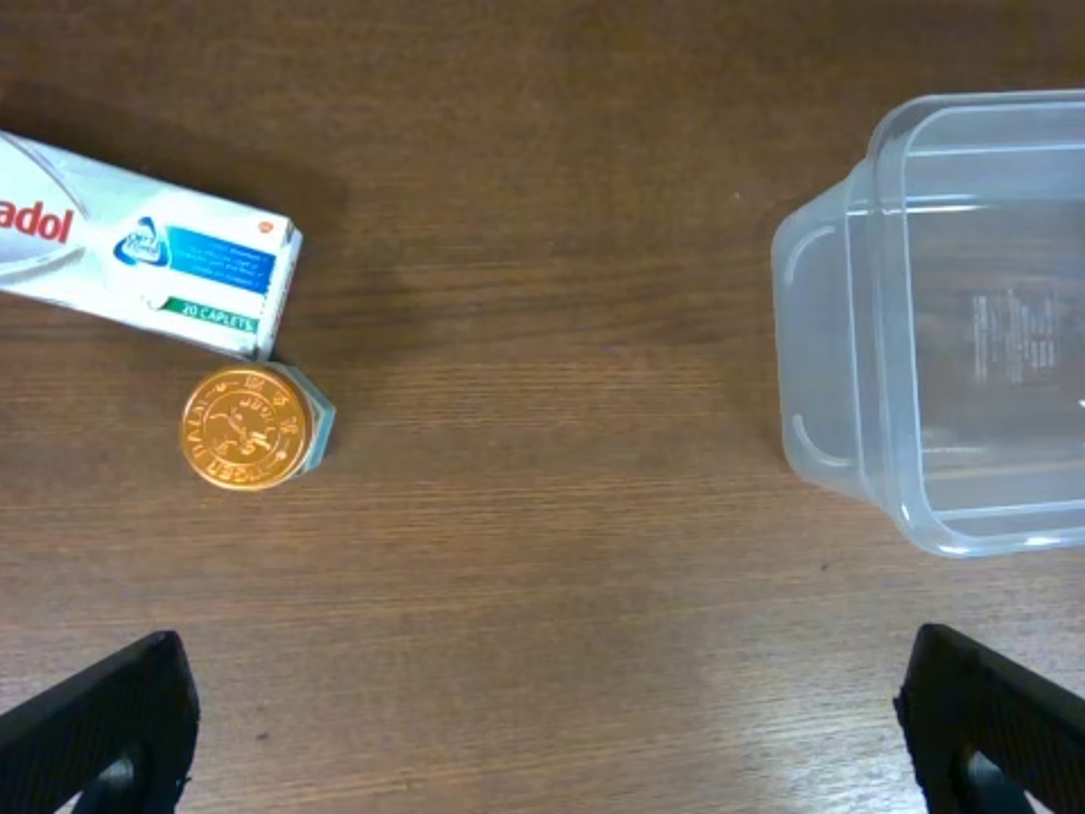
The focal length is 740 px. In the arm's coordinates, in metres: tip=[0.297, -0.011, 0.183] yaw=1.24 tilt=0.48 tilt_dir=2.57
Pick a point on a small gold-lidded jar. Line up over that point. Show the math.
Small gold-lidded jar: pixel (254, 414)
Going straight down, the gripper lands at: (491, 499)
Gap right in the picture ≈ -0.076 m
Gap up in the picture ≈ 0.033 m
Picture right, in the arm's axes = (cos(yaw), sin(yaw)) = (cos(1.24), sin(1.24)) = (0.325, 0.946)
Picture up, in the arm's axes = (-sin(yaw), cos(yaw)) = (-0.946, 0.325)
Move = gap right * picture right + gap up * picture up = -0.076 * (0.325, 0.946) + 0.033 * (-0.946, 0.325) = (-0.056, -0.061) m
Goal = tip + move = (0.297, -0.011) + (-0.056, -0.061) = (0.241, -0.072) m
Length of the move = sqrt((-0.056)^2 + (-0.061)^2) = 0.083 m
Lined up to begin with (within 0.02 m)? 0.083 >= 0.02, so no
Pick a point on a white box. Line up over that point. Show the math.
White box: pixel (23, 218)
Going straight down, the gripper lands at: (491, 499)
Gap right in the picture ≈ -0.157 m
Gap up in the picture ≈ 0.096 m
Picture right, in the arm's axes = (cos(yaw), sin(yaw)) = (cos(1.24), sin(1.24)) = (0.325, 0.946)
Picture up, in the arm's axes = (-sin(yaw), cos(yaw)) = (-0.946, 0.325)
Move = gap right * picture right + gap up * picture up = -0.157 * (0.325, 0.946) + 0.096 * (-0.946, 0.325) = (-0.142, -0.117) m
Goal = tip + move = (0.297, -0.011) + (-0.142, -0.117) = (0.155, -0.128) m
Length of the move = sqrt((-0.142)^2 + (-0.117)^2) = 0.184 m
Lined up to begin with (within 0.02 m)? 0.184 >= 0.02, so no
